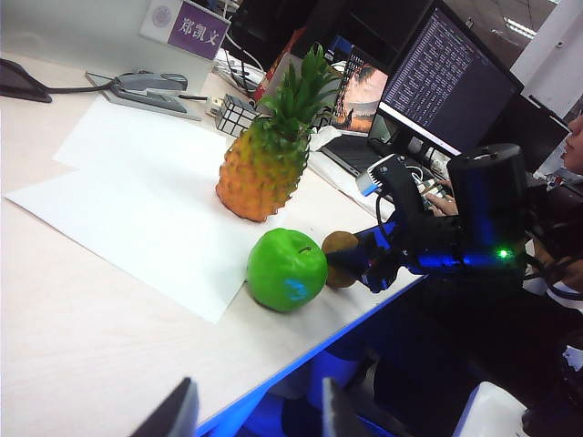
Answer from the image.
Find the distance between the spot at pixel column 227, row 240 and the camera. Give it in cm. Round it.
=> About 48 cm.
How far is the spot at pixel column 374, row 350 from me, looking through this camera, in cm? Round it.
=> About 106 cm.
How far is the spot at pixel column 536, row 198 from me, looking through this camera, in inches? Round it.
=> About 14 in.
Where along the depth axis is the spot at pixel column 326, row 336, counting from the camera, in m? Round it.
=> About 0.43 m.
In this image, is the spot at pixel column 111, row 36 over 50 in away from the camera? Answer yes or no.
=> No.
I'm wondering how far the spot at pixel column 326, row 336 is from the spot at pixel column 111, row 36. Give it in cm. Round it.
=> About 60 cm.
